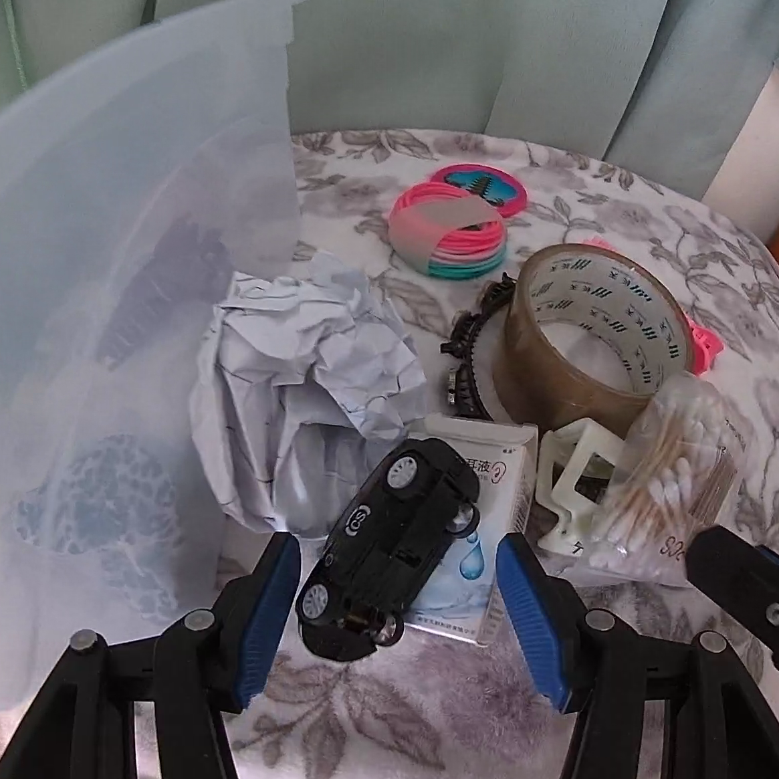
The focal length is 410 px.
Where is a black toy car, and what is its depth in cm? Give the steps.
Pixel: (413, 505)
Edge pixels: (338, 519), (426, 580)
Size in the image = sqrt((426 - 338)^2 + (580 - 519)^2) = 107 px
Physical size: about 3.2 cm
Distance = focal length * physical size / size in the image = 410 * 3.2 / 107 = 12.3 cm
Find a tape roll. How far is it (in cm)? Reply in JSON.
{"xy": [591, 288], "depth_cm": 18.1}
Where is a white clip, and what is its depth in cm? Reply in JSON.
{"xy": [569, 448], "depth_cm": 14.7}
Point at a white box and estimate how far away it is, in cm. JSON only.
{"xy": [461, 605], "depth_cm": 12.0}
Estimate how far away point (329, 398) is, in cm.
11.8
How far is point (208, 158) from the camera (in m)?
0.097
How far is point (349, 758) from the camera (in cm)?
12.1
